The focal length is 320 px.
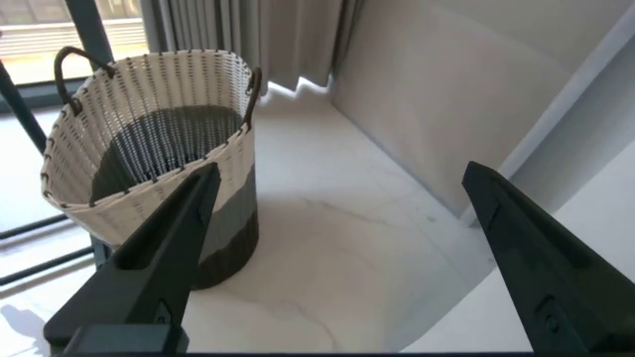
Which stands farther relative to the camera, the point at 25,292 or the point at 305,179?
the point at 305,179

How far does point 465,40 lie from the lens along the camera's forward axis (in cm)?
118.8

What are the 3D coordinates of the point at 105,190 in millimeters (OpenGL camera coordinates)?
(-543, -30, -819)

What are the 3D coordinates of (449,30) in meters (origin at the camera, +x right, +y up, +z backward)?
(0.519, 0.577, -1.227)

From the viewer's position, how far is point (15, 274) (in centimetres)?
85.1

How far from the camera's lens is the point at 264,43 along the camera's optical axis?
1535 millimetres

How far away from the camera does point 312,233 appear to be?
3.648 feet

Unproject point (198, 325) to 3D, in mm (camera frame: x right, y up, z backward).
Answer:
(-309, -388, -840)

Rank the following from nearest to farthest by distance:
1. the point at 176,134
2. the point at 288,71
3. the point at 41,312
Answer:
the point at 41,312 < the point at 176,134 < the point at 288,71

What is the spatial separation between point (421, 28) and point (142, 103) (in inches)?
43.60

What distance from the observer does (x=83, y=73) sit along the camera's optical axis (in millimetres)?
1251

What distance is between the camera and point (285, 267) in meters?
1.00

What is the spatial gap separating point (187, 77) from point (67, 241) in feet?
2.00

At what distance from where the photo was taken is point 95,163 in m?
0.82

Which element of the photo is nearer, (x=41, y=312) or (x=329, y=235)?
(x=41, y=312)

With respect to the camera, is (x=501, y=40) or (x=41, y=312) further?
(x=501, y=40)

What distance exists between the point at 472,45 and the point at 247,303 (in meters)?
1.18

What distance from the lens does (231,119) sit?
1063 millimetres

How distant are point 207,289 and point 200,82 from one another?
2.097ft

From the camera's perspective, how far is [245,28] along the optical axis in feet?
4.84

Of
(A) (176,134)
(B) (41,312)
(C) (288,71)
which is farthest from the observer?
(C) (288,71)

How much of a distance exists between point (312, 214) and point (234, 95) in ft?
1.61

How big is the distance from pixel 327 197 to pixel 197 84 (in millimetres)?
610
